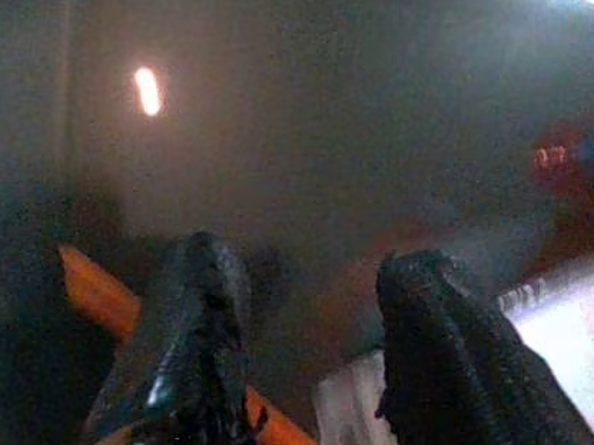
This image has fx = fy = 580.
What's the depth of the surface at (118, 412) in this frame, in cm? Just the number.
6.2
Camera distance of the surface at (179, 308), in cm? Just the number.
7.1
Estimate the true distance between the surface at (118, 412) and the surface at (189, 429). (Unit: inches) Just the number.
0.3
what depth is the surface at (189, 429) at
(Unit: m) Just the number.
0.062
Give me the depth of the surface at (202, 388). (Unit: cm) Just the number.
6.5
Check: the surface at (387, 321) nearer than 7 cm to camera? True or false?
false
